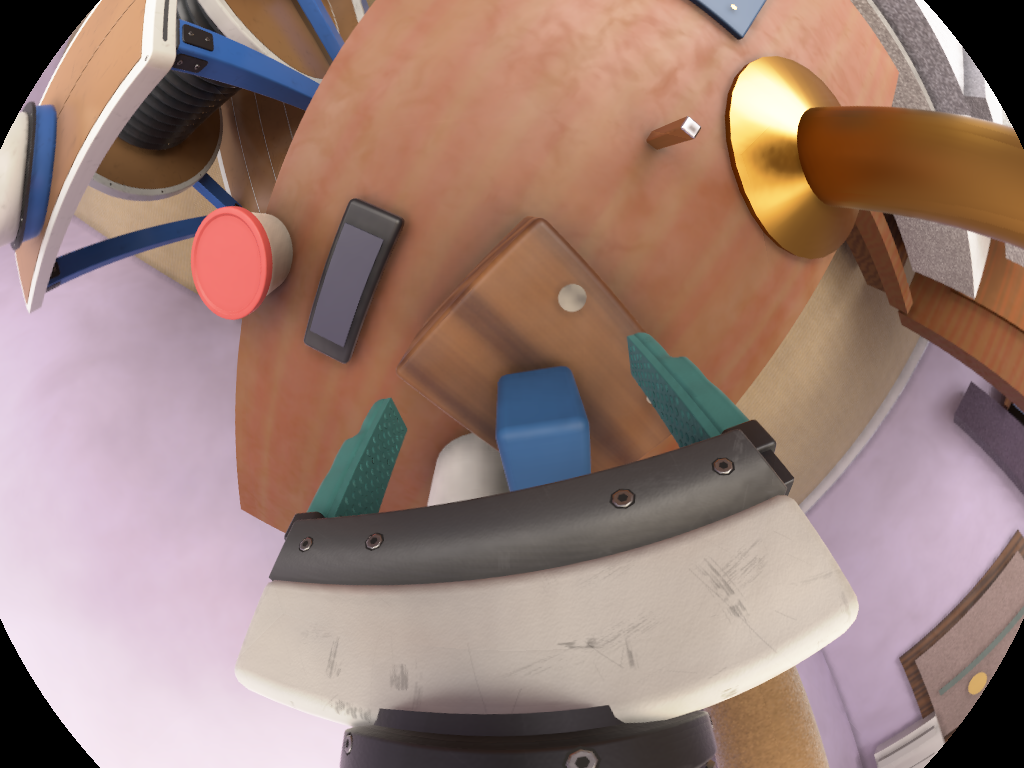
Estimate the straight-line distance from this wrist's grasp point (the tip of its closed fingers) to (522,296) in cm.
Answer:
5.8

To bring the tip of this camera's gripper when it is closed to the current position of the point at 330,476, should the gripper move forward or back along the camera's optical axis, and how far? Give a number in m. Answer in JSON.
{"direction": "back", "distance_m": 0.045}

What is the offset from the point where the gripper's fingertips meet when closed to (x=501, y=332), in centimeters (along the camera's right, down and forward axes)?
(-0.5, -3.0, 4.0)

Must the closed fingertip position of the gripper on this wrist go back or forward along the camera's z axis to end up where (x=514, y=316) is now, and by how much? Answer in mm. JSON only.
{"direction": "forward", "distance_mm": 36}

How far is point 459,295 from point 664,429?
0.560ft

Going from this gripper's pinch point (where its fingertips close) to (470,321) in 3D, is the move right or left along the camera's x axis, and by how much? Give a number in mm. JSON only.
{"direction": "left", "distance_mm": 23}

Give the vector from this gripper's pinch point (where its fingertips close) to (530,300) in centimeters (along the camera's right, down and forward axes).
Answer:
(1.1, -4.7, 3.1)

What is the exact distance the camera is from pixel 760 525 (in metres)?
0.04

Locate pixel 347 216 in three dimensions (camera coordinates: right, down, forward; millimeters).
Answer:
(-127, -130, 219)

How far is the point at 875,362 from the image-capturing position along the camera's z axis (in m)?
1.13

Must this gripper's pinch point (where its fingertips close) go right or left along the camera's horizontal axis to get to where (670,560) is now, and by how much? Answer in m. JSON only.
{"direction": "right", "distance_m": 0.025}

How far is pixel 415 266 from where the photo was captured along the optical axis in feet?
0.84

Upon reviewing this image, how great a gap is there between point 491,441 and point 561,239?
0.14 meters

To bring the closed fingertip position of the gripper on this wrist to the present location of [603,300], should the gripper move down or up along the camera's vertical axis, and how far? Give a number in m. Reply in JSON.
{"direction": "up", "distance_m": 0.048}

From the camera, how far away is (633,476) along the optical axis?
0.06 metres

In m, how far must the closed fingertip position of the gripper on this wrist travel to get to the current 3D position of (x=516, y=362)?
0.05

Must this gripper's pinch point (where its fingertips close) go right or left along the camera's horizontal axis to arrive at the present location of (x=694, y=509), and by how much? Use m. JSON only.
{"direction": "right", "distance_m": 0.032}

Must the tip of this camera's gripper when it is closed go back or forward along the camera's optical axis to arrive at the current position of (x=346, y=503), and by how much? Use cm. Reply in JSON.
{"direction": "back", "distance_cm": 5.5}

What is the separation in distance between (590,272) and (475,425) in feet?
0.40

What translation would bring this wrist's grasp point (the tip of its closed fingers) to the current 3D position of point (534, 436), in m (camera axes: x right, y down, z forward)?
(0.011, 0.023, 0.001)
